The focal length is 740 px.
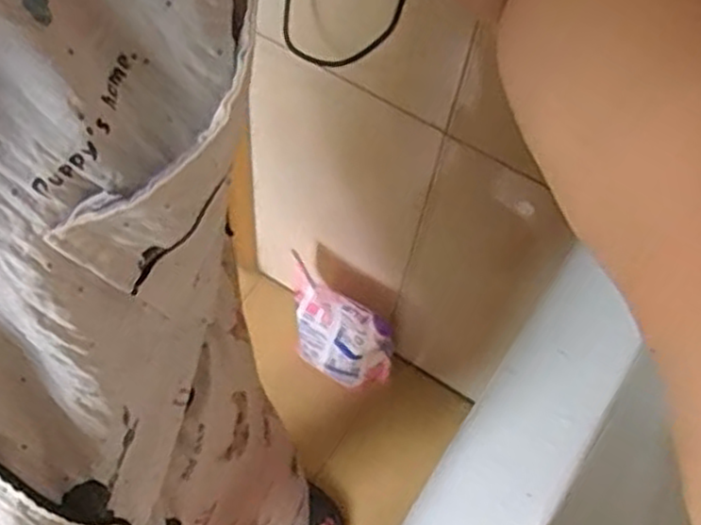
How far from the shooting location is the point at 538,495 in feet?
1.238

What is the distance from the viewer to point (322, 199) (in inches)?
44.03

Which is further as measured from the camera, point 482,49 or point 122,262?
point 482,49

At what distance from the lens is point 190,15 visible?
0.174 metres

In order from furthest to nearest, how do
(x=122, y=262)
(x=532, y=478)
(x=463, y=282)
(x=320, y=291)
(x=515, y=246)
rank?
(x=320, y=291) → (x=463, y=282) → (x=515, y=246) → (x=532, y=478) → (x=122, y=262)

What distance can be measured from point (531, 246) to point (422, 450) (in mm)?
454

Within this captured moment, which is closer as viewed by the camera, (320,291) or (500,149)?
(500,149)

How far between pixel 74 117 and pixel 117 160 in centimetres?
1.6

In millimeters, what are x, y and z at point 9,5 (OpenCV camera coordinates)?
(-67, -51, 150)

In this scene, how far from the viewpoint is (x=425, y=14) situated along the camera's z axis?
2.621ft

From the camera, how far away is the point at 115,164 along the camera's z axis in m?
0.176

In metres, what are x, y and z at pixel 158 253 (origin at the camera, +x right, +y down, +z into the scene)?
(-0.054, -0.002, 0.206)

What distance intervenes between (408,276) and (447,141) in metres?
0.312

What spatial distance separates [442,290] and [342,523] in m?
0.414

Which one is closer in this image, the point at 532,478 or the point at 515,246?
the point at 532,478

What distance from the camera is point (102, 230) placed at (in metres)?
0.185

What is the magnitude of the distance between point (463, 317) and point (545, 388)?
0.681 metres

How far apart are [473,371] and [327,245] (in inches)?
12.31

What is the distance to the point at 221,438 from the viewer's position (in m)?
0.377

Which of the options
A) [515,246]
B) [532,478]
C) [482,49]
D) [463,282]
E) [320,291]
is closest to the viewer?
[532,478]

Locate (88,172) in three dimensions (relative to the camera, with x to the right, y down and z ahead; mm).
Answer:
(-61, -21, 173)

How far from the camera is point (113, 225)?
0.612 ft

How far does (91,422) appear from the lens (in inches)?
8.28
